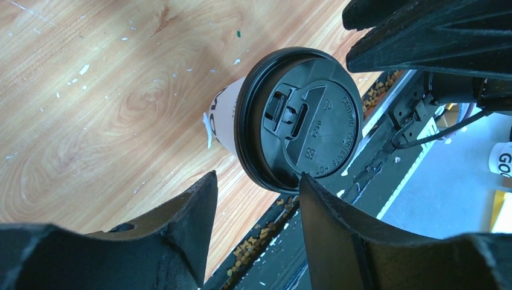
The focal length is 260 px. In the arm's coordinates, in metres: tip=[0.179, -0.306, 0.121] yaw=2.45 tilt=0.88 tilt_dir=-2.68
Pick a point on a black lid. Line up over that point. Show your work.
Black lid: pixel (299, 113)
Going straight down, the gripper lands at: (257, 177)
Error right in the picture: about 0.023 m
Error up in the picture: about 0.037 m
Picture right, in the arm's axes = (cos(yaw), sin(yaw)) = (cos(2.45), sin(2.45)) = (-0.770, 0.638)
Picture up, in the arm's axes = (-sin(yaw), cos(yaw)) = (-0.638, -0.770)
Move = error right * picture right + error up * picture up = 0.023 * (-0.770, 0.638) + 0.037 * (-0.638, -0.770) = (-0.041, -0.014) m
Goal = tip + move = (0.179, -0.306) + (-0.041, -0.014) = (0.138, -0.320) m
Distance to move = sqrt((-0.041)^2 + (-0.014)^2) = 0.043 m
Already lined up (within 0.02 m)? 0.043 >= 0.02, so no
